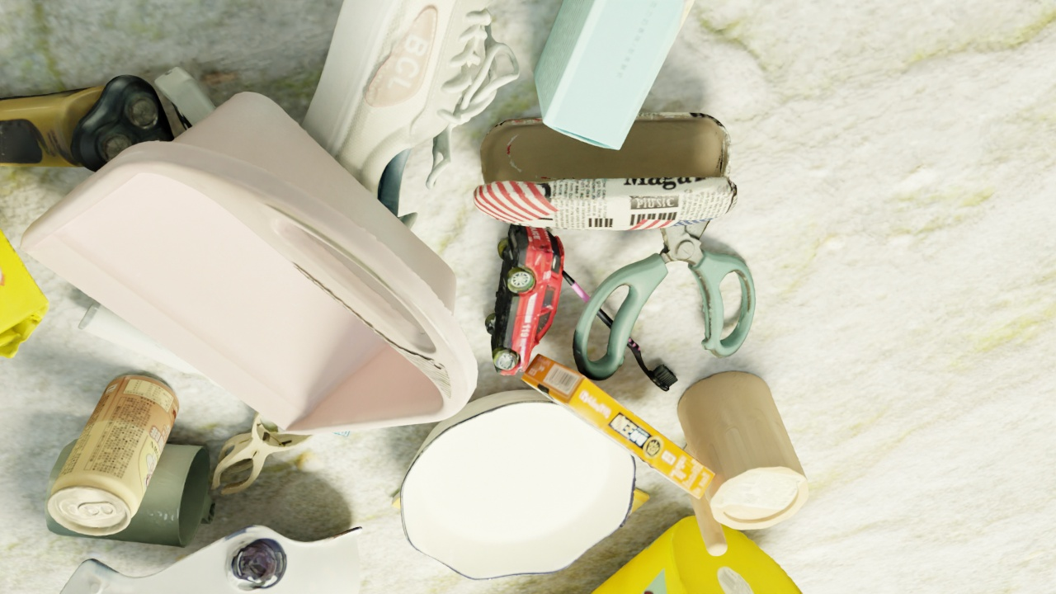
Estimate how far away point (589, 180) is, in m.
0.434
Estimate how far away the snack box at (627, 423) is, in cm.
58.0
